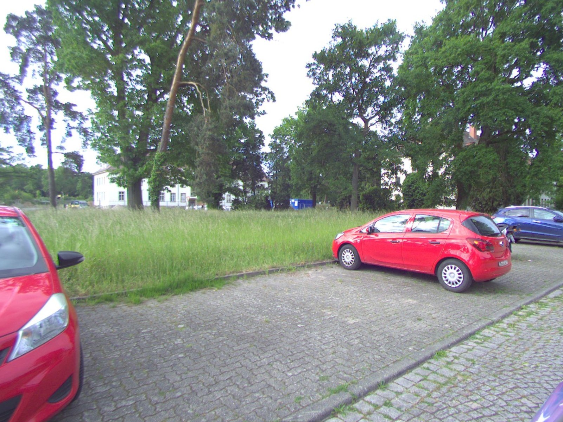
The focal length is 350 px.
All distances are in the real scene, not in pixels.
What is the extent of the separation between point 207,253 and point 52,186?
121ft

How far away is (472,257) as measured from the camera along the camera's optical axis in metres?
6.15

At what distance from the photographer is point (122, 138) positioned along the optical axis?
996 inches

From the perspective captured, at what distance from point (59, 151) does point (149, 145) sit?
50.9ft

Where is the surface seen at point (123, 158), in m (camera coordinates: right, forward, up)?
(-12.52, 28.20, 4.05)

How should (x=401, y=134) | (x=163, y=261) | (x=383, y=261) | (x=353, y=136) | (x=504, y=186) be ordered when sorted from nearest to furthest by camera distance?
(x=163, y=261)
(x=383, y=261)
(x=353, y=136)
(x=401, y=134)
(x=504, y=186)

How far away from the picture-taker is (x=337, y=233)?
360 inches

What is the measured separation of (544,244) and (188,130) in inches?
822

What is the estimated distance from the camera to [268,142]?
51482 mm

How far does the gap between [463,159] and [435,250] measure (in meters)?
29.6

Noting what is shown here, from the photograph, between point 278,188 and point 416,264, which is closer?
point 416,264

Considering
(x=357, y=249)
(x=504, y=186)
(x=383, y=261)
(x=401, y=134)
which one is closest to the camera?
(x=383, y=261)

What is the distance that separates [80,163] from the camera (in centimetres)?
3809

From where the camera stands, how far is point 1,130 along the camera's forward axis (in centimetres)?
3684

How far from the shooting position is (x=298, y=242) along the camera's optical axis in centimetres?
913

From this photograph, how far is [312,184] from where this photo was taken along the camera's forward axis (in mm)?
52192

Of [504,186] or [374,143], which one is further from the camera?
[504,186]

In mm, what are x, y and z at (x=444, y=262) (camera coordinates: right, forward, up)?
(3082, 6489, -938)

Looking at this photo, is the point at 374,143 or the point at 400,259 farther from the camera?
the point at 374,143

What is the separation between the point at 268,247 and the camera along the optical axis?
29.2 feet

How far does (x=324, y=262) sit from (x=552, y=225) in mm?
10668

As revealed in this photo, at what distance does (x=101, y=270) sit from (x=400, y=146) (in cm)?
3130

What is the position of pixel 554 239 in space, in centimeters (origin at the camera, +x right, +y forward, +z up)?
(1077, 1341, -108)
